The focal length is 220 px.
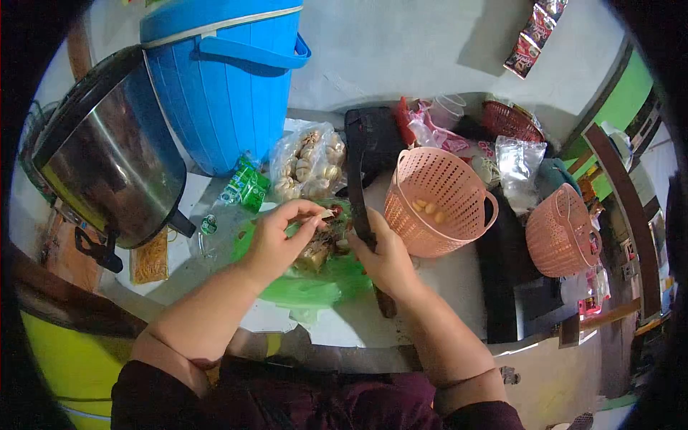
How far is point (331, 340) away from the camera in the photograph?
1.006 ft

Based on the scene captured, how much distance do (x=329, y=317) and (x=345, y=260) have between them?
0.317 feet

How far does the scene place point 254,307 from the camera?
31.4 centimetres

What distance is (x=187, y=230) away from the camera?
1.113 feet

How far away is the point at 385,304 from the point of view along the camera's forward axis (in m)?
0.321

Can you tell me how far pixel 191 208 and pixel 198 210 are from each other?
21 mm

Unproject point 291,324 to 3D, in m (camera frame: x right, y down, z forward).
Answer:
(-0.086, 0.152, 0.308)

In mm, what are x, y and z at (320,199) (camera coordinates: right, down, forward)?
(-47, -46, 385)

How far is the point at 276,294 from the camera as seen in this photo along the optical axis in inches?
12.35

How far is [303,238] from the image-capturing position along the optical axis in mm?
278

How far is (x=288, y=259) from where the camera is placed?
26.9 centimetres

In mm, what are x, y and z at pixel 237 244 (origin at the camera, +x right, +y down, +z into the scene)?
(-177, 30, 325)

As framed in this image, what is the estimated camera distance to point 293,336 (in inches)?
11.89

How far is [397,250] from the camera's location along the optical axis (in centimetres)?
28.9
